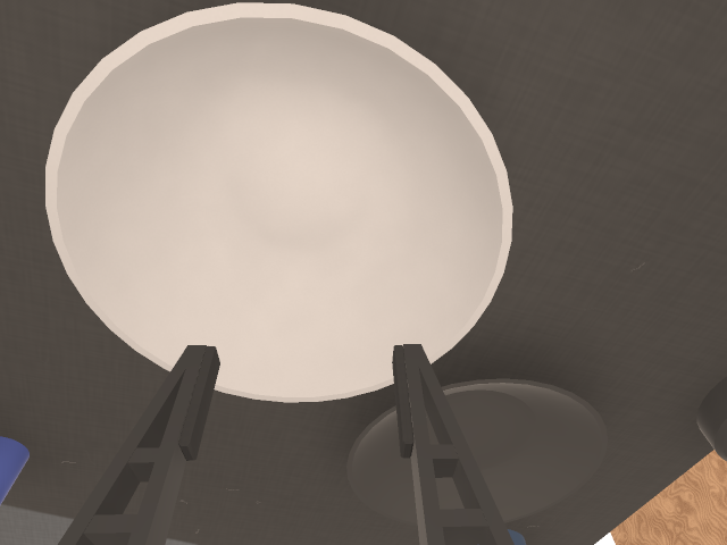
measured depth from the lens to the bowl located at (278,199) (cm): 19
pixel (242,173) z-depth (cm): 18
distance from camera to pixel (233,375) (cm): 19
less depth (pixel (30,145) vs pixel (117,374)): pixel (30,145)
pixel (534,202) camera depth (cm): 20
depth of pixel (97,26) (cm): 15
